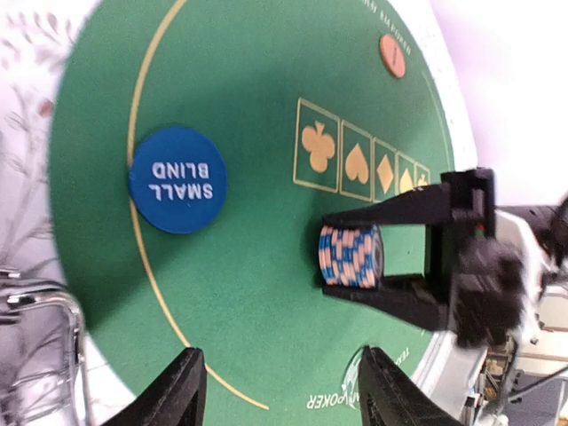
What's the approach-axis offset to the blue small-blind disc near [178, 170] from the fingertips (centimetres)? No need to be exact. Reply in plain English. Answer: The gripper's remaining advance to be level with the blue small-blind disc near [178, 170] is 6 cm.
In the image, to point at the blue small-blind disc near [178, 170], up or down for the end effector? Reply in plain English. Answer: To be aimed dead at the blue small-blind disc near [178, 170], I should move in my camera view up.
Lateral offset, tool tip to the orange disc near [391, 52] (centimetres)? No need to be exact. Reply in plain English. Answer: The lateral shift required before the jaws line up with the orange disc near [391, 52] is 12 cm to the right.
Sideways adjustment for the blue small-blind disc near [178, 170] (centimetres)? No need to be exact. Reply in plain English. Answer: I need to move sideways to line up with the blue small-blind disc near [178, 170], and the move is 5 cm to the left.
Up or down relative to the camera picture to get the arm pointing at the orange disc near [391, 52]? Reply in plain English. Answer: For the fingers to point right at the orange disc near [391, 52], the wrist-cam view says move up.
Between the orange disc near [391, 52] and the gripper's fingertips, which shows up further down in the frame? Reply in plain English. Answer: The gripper's fingertips are further down in the frame.
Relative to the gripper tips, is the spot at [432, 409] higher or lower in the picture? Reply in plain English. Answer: In the picture, the spot at [432, 409] appears lower than the gripper tips.
